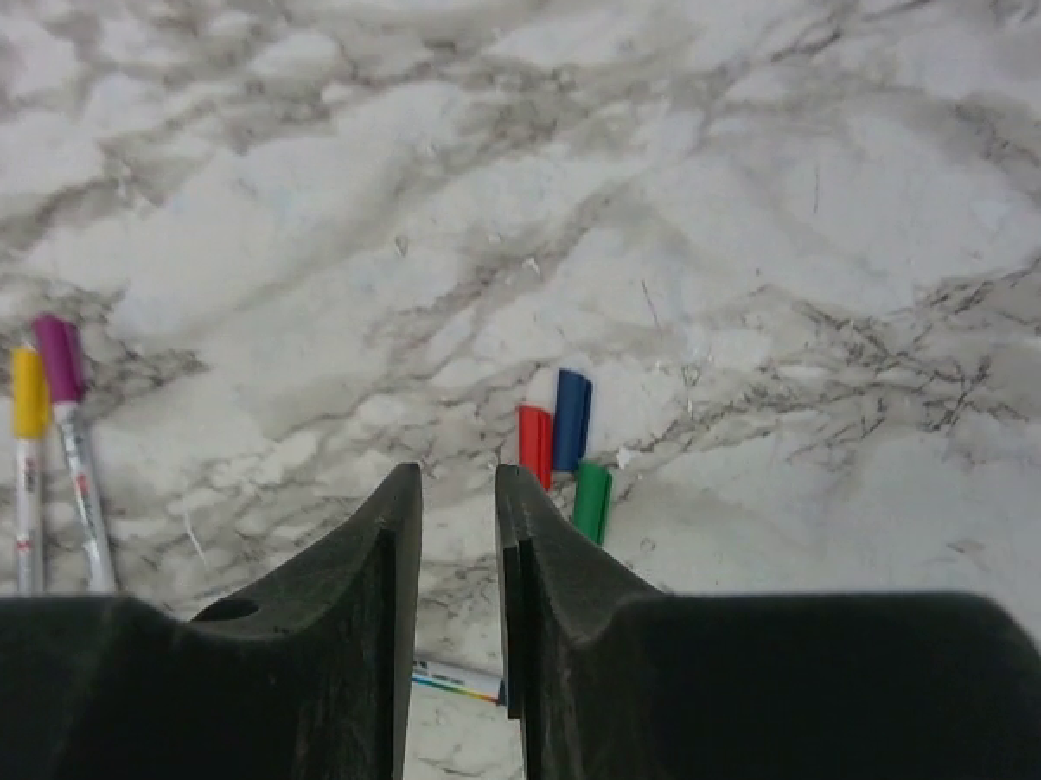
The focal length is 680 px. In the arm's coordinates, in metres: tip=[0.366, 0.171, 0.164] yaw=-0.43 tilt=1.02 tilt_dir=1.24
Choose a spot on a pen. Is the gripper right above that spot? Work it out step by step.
Pen: at (59, 346)
Spot straight below the gripper: (523, 481)
Offset right in the picture ~ -0.208 m
Offset up in the picture ~ 0.063 m
Picture right, in the arm's axes = (cos(yaw), sin(yaw)) = (cos(-0.43), sin(-0.43)) = (0.909, -0.417)
Picture up, in the arm's axes = (-sin(yaw), cos(yaw)) = (0.417, 0.909)
Move = offset right * picture right + offset up * picture up = -0.208 * (0.909, -0.417) + 0.063 * (0.417, 0.909) = (-0.163, 0.144) m
Target = tip + move = (0.366, 0.171) + (-0.163, 0.144) = (0.203, 0.315) m
Distance to move = sqrt((-0.163)**2 + 0.144**2) = 0.217 m
Lined up (within 0.02 m)? 0.217 >= 0.02, so no
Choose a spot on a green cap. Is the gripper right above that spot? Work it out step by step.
Green cap: at (593, 478)
Spot straight below the gripper: (523, 481)
Offset right in the picture ~ 0.029 m
Offset up in the picture ~ 0.001 m
Picture right, in the arm's axes = (cos(yaw), sin(yaw)) = (cos(-0.43), sin(-0.43)) = (0.909, -0.417)
Picture up, in the arm's axes = (-sin(yaw), cos(yaw)) = (0.417, 0.909)
Move = offset right * picture right + offset up * picture up = 0.029 * (0.909, -0.417) + 0.001 * (0.417, 0.909) = (0.027, -0.011) m
Target = tip + move = (0.366, 0.171) + (0.027, -0.011) = (0.393, 0.160) m
Distance to move = sqrt(0.027**2 + (-0.011)**2) = 0.029 m
Lined up (within 0.02 m)? 0.029 >= 0.02, so no
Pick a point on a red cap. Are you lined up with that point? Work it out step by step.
Red cap: at (535, 424)
Spot straight below the gripper: (523, 481)
Offset right in the picture ~ 0.007 m
Offset up in the picture ~ 0.024 m
Picture right, in the arm's axes = (cos(yaw), sin(yaw)) = (cos(-0.43), sin(-0.43)) = (0.909, -0.417)
Picture up, in the arm's axes = (-sin(yaw), cos(yaw)) = (0.417, 0.909)
Move = offset right * picture right + offset up * picture up = 0.007 * (0.909, -0.417) + 0.024 * (0.417, 0.909) = (0.016, 0.019) m
Target = tip + move = (0.366, 0.171) + (0.016, 0.019) = (0.382, 0.190) m
Distance to move = sqrt(0.016**2 + 0.019**2) = 0.025 m
Lined up (within 0.02 m)? 0.025 >= 0.02, so no
